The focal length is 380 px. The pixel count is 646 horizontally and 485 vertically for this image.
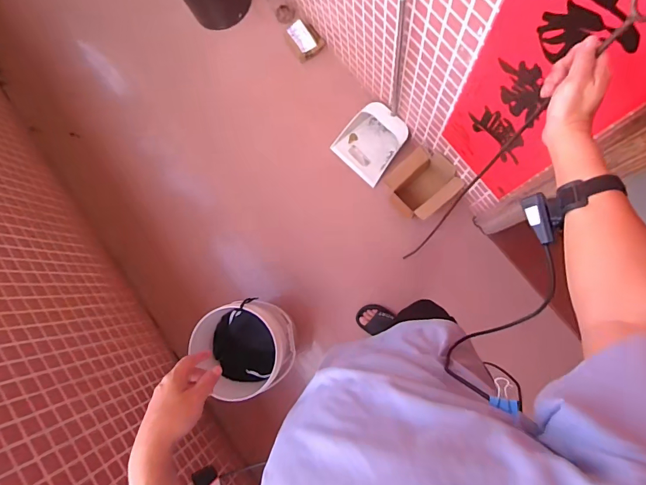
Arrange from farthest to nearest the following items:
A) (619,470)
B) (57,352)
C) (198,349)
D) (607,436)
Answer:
(198,349), (57,352), (607,436), (619,470)

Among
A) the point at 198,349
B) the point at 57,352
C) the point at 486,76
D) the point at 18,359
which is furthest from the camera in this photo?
the point at 198,349

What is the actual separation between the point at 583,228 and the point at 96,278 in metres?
1.65

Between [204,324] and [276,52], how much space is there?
1667 mm

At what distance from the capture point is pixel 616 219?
0.43 meters

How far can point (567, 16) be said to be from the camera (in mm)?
594

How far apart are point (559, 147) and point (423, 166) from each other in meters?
1.03

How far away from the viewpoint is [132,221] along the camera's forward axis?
1.87 metres

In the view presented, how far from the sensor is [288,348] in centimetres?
138.1

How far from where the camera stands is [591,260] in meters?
0.44

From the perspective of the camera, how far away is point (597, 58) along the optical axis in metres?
0.48

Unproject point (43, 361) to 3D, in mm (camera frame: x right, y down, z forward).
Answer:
(-797, 339, 1095)

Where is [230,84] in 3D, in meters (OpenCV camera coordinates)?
(-0.558, -0.953, 2.315)

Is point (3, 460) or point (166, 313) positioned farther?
point (166, 313)

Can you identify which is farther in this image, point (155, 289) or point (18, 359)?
point (155, 289)

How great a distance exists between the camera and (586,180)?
17.97 inches

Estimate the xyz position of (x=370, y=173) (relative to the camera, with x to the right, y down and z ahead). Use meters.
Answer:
(0.204, -0.296, 1.642)

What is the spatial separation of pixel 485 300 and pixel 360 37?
41.25 inches

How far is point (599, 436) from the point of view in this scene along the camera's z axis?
10.36 inches

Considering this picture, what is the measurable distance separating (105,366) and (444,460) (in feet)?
4.27

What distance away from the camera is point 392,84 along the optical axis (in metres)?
1.37

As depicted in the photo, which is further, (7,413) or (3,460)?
(7,413)

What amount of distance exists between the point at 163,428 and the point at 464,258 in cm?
125.2
